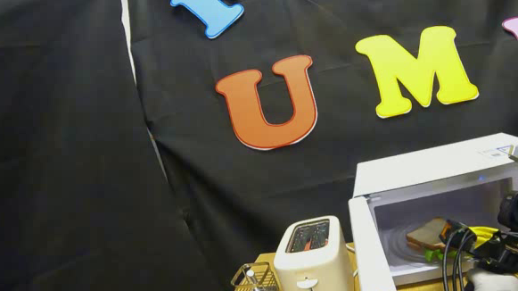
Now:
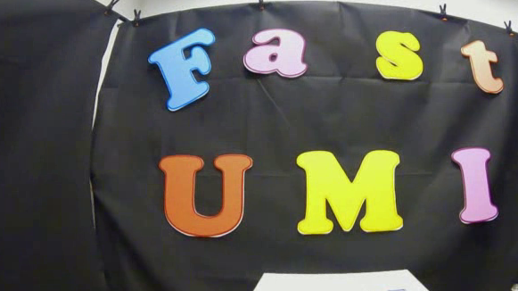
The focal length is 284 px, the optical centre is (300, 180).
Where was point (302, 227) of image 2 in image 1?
[381, 110]
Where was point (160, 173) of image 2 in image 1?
[220, 97]
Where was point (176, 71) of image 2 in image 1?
[203, 5]
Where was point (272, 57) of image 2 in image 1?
out of view
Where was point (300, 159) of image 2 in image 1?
[359, 46]
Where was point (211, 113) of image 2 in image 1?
[254, 28]
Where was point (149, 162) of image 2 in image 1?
[204, 91]
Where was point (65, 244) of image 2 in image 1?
[139, 197]
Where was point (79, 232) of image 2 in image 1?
[151, 181]
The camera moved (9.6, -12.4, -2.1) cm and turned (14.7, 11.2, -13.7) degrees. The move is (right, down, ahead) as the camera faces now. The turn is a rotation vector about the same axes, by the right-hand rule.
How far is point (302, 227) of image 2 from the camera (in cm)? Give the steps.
Match in image 1: (381, 110)
Lens distortion: too large to triangulate
Depth ≈ 87.5 cm
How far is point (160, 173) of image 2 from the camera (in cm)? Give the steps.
Match in image 1: (220, 97)
Lens distortion: too large to triangulate
Depth ≈ 83.8 cm
